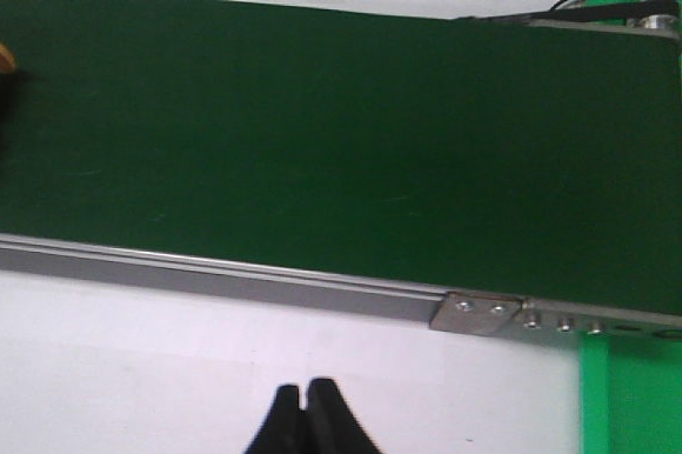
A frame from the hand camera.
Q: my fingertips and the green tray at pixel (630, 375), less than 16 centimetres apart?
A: No
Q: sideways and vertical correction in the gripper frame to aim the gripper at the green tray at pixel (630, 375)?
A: Right by 17.4 centimetres; down by 9.4 centimetres
